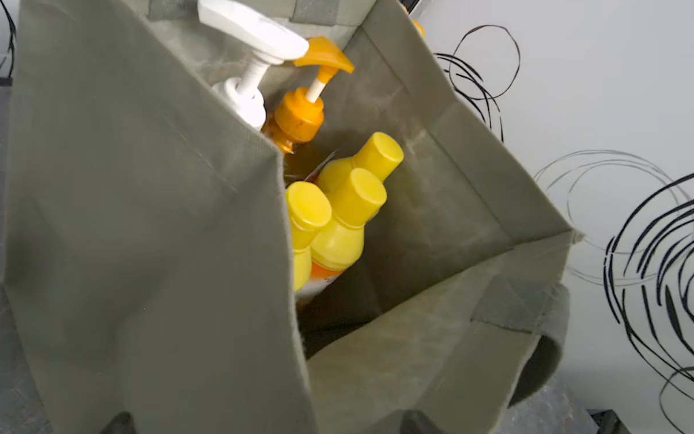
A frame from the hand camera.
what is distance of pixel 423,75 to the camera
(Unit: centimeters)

28.0 cm

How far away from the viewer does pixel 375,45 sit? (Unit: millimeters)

297 mm

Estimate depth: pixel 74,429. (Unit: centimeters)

25.2 cm

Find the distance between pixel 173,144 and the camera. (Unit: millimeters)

134 mm

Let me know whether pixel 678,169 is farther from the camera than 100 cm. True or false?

False

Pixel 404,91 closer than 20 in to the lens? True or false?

True

